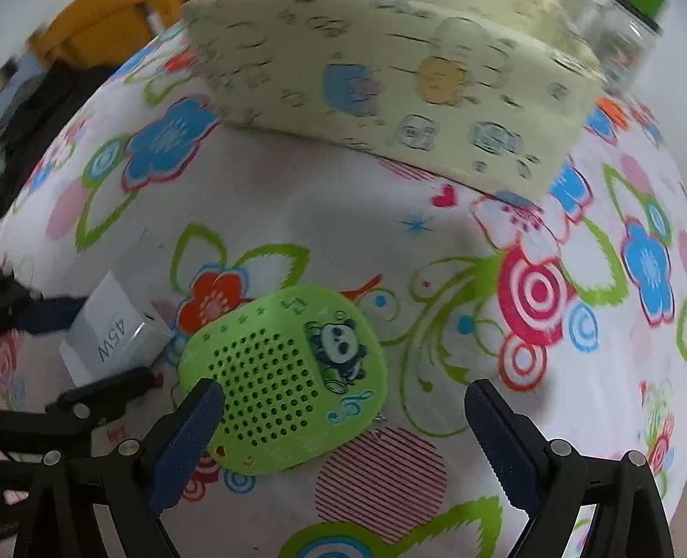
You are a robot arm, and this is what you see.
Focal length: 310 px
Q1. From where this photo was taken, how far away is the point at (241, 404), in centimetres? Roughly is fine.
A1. roughly 12 centimeters

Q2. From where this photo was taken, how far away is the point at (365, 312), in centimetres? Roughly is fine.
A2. roughly 14 centimeters

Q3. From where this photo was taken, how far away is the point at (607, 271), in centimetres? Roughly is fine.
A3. roughly 14 centimeters

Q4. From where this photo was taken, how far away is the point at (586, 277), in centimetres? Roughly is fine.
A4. roughly 14 centimeters

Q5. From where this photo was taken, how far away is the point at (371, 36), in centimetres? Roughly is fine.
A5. roughly 9 centimeters

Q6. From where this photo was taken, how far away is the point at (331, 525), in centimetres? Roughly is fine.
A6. roughly 11 centimeters

